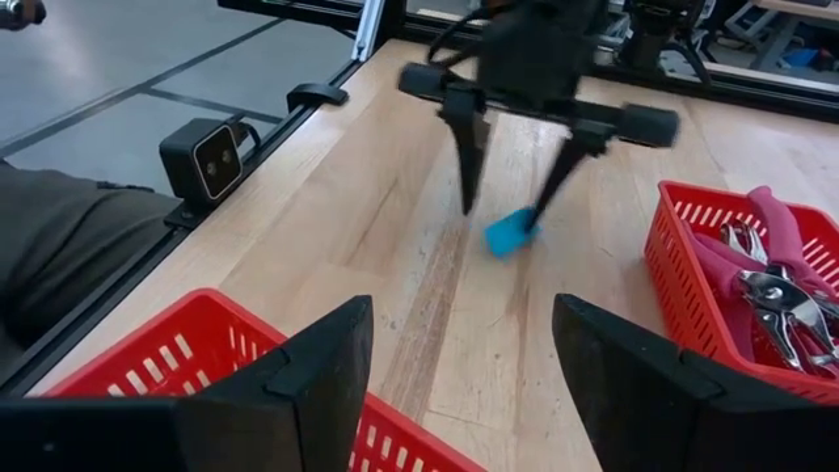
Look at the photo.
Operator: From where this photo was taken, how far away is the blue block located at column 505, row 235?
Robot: 30.8 centimeters
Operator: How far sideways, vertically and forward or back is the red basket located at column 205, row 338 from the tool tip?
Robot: left by 10.6 centimeters, down by 5.2 centimeters, forward by 6.3 centimeters
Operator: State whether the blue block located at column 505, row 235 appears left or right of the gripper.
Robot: right
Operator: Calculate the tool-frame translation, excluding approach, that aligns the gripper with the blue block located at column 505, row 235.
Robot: right by 5.0 centimeters, down by 5.1 centimeters
